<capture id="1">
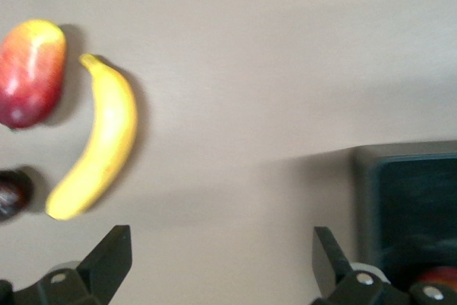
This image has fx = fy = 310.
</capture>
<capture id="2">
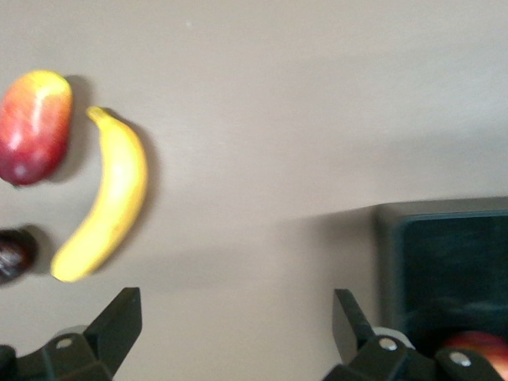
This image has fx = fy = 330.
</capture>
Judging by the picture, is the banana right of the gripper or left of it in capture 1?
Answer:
left
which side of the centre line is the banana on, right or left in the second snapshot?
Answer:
left
